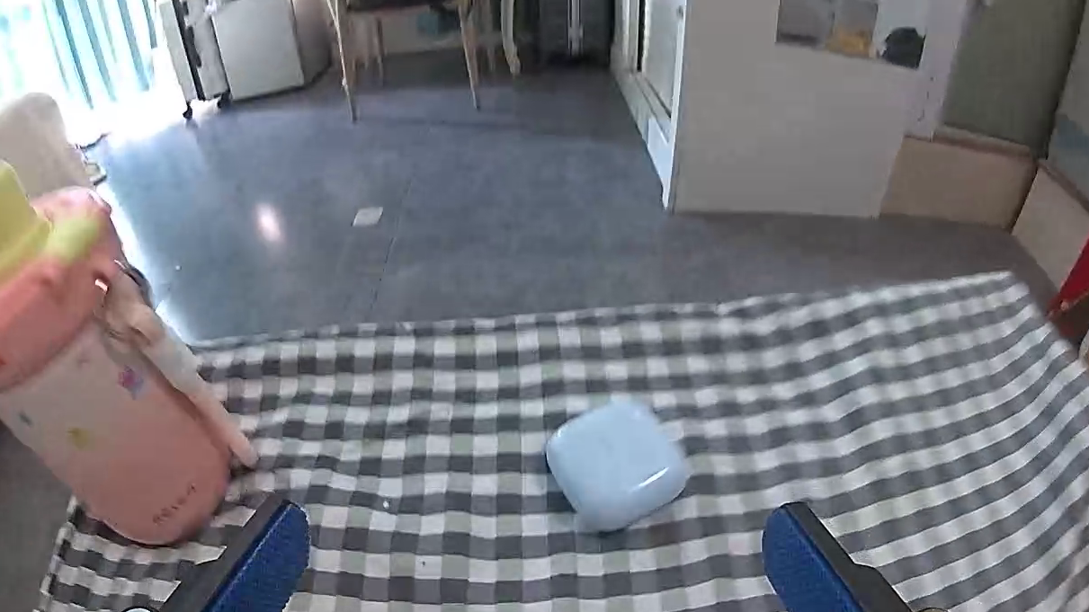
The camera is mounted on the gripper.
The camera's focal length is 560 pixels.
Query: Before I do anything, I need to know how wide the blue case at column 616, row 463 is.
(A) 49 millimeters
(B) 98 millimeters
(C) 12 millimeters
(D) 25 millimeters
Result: (A)
